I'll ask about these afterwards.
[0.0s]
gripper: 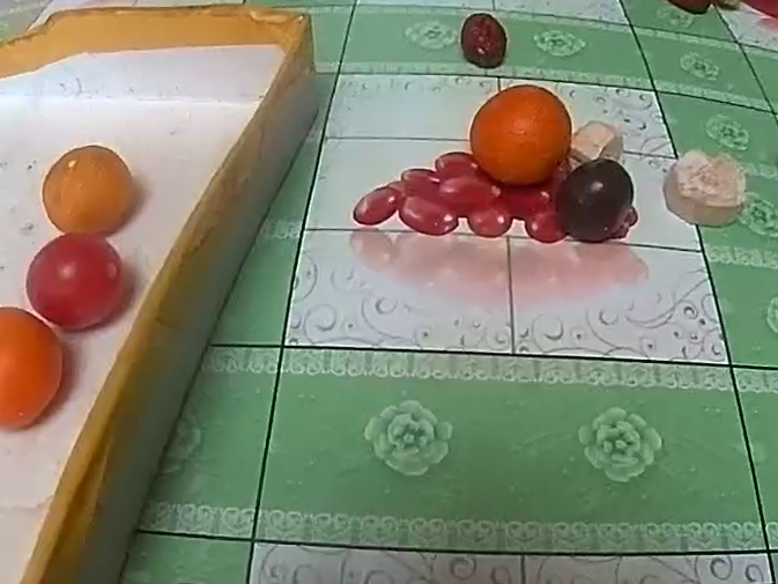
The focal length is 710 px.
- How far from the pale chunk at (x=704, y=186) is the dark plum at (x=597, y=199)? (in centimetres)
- It comes to 4.4 centimetres.
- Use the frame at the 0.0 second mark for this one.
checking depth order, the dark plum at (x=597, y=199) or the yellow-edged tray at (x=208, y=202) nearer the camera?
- The yellow-edged tray.
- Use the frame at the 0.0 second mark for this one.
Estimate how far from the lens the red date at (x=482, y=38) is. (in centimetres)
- 27.1 centimetres.
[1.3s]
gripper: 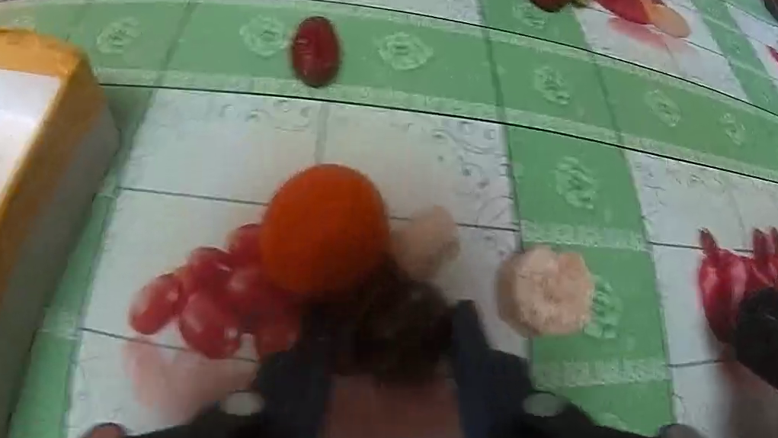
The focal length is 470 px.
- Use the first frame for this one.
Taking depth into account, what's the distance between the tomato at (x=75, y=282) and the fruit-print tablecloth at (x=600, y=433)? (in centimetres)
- About 15.6 centimetres, straight-line.
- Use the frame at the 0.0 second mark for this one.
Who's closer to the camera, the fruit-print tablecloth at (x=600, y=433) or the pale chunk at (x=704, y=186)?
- The fruit-print tablecloth is nearer.
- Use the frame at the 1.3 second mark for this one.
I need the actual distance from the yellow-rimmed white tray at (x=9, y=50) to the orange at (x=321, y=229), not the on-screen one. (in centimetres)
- Roughly 12.2 centimetres.
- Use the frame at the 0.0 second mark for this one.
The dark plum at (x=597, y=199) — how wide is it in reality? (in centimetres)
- My estimate is 2.6 centimetres.
